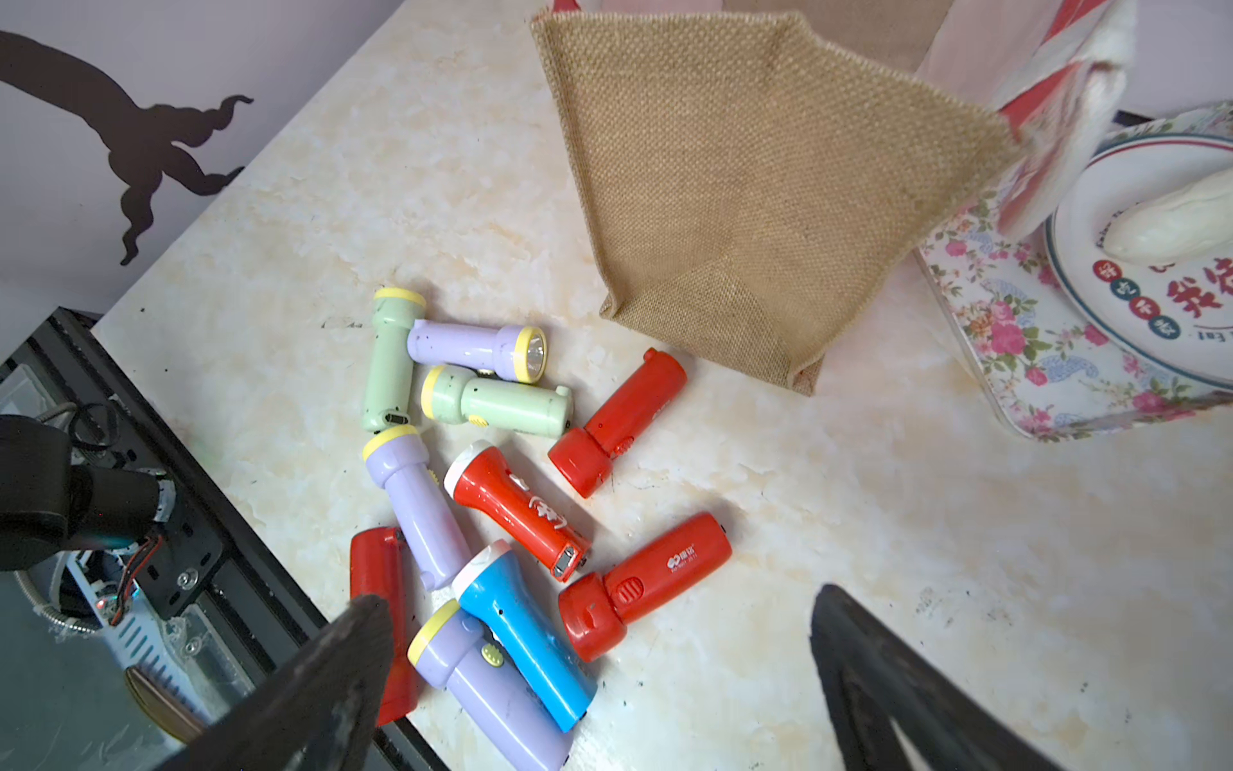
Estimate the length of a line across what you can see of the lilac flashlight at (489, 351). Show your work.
Actual span ≈ 12.5 cm
Edges: (407, 346), (546, 356)
Span in the image = √((546 − 407)² + (356 − 346)²) = 139 px
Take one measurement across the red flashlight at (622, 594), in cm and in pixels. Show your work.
Actual span ≈ 12.2 cm
Edges: (567, 633), (722, 527)
Span in the image = √((722 − 567)² + (633 − 527)²) = 188 px
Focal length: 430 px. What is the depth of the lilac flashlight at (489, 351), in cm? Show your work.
Distance from the camera = focal length × actual span ÷ span in the image = 430 × 12.5 ÷ 139 = 38.7 cm
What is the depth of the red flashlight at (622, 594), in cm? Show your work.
Distance from the camera = focal length × actual span ÷ span in the image = 430 × 12.2 ÷ 188 = 27.9 cm
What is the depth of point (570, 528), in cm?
32.2
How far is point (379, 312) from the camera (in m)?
0.386
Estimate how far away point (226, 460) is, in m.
0.414
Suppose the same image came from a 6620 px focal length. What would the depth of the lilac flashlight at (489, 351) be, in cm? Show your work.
Distance from the camera = focal length × actual span ÷ span in the image = 6620 × 12.5 ÷ 139 = 595.3 cm
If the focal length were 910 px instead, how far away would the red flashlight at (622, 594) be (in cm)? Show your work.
Distance from the camera = focal length × actual span ÷ span in the image = 910 × 12.2 ÷ 188 = 59.1 cm
